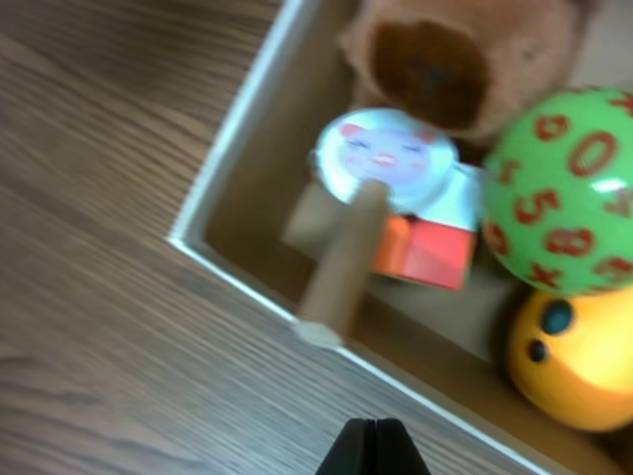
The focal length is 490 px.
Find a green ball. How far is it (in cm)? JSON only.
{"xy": [593, 166], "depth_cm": 13.1}
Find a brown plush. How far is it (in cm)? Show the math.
Pixel: (458, 61)
Edge pixels: (356, 72), (568, 72)
Size in the image = 568 − 356 = 212 px
True size ≈ 6.5 cm
Distance = focal length × true size / size in the image = 490 × 6.5 / 212 = 15.0 cm
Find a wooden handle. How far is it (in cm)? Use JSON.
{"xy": [338, 281], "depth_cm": 14.8}
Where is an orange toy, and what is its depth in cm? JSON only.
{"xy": [600, 379], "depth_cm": 17.5}
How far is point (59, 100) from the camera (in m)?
0.270
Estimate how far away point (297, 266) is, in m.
0.222
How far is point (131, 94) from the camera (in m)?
0.264
